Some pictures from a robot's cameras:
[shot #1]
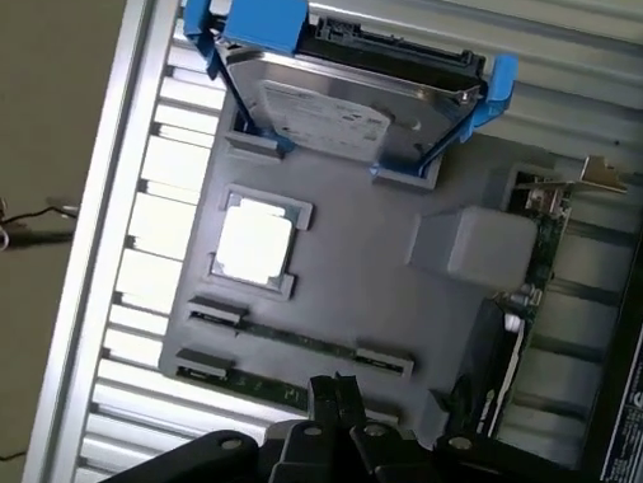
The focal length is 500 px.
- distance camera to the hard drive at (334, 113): 0.23 meters
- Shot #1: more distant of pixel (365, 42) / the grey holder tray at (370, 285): the grey holder tray at (370, 285)
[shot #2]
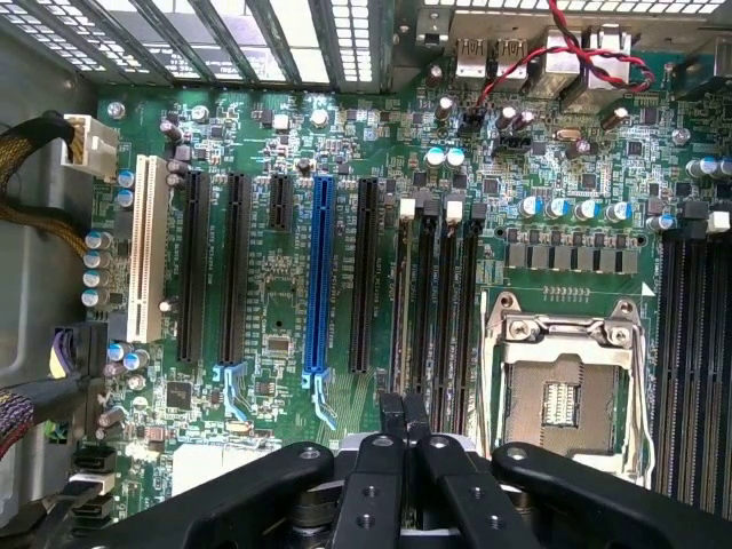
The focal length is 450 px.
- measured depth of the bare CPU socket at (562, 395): 0.21 meters
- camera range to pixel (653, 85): 0.21 meters
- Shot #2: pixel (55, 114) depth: 0.20 meters
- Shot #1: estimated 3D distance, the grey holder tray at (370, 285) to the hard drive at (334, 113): 0.13 meters
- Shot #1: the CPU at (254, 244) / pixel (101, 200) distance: 0.12 meters
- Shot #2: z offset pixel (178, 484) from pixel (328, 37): 0.05 meters
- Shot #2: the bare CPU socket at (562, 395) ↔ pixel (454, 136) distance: 0.13 meters
